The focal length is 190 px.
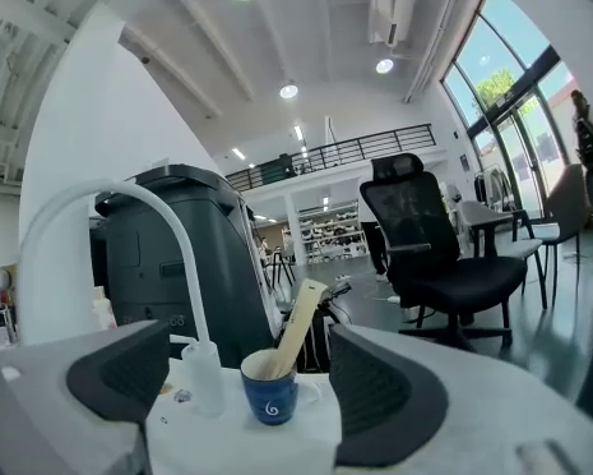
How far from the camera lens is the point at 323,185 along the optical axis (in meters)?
5.169

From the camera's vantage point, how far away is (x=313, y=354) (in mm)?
864

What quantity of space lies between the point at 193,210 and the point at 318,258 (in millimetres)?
4848

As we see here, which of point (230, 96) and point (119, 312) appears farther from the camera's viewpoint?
point (230, 96)

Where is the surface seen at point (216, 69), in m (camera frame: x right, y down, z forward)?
(-1.892, -4.479, 3.794)

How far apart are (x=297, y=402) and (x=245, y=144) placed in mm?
6631

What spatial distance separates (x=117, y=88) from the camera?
3.833 ft

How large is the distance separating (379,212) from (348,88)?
5705 mm

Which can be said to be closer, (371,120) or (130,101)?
(130,101)

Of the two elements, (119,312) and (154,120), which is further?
(154,120)

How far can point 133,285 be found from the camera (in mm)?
487

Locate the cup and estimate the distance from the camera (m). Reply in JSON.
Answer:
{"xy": [267, 393], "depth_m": 0.202}

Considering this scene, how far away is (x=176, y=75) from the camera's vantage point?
3363 mm

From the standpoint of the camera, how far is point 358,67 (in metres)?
4.289

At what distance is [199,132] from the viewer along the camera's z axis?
5.377 metres

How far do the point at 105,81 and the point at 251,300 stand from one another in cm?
250.0

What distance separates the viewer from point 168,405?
21.6cm

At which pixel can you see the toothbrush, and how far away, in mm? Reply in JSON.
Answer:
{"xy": [301, 318], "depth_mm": 263}

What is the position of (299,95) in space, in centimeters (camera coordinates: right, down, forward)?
(24.2, -417.3, 497.8)
